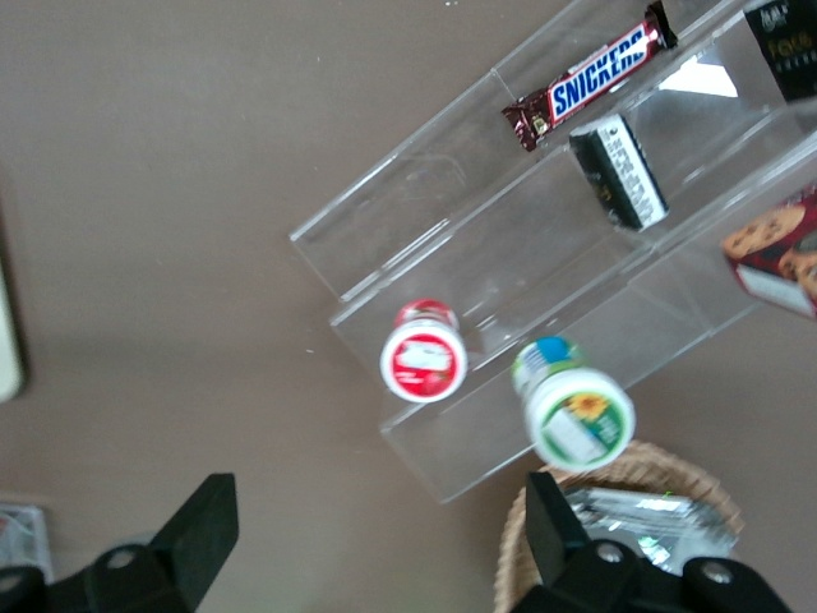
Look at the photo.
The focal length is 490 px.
**Question:** For alignment with the small white green-lidded gum can, is a left correction of the hand required? Return a boolean.
**Answer:** false

**Question:** How far in front of the tool tip does the small white green-lidded gum can sit along the gripper's pointing direction, ignoring sideways offset? Give it in centimeters. Round it.
**Answer:** 10 centimetres

